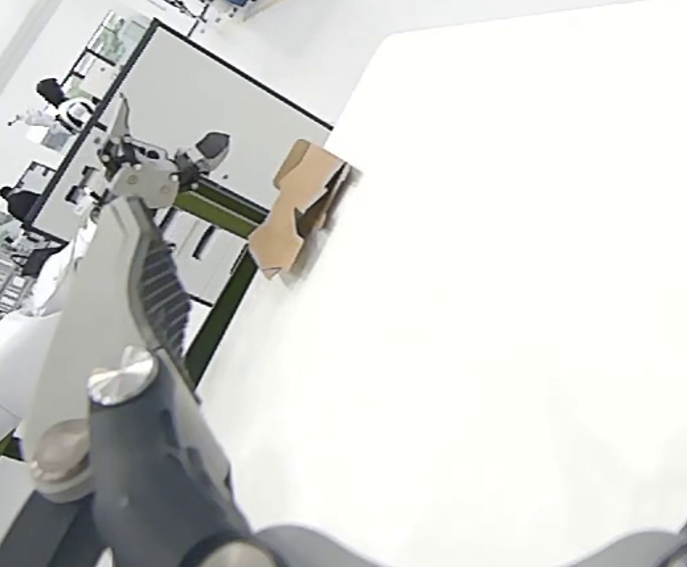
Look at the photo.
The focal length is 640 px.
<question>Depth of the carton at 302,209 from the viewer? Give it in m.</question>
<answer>Maybe 0.748 m.</answer>
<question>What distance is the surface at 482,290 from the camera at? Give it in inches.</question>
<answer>16.9 in, roughly.</answer>
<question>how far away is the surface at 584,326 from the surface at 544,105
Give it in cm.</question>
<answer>About 18.7 cm.</answer>
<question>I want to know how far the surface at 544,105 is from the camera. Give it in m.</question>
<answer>Close to 0.437 m.</answer>
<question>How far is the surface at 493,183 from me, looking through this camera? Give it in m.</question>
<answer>Roughly 0.462 m from the viewpoint.</answer>
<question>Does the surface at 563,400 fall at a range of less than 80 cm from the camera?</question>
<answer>yes</answer>
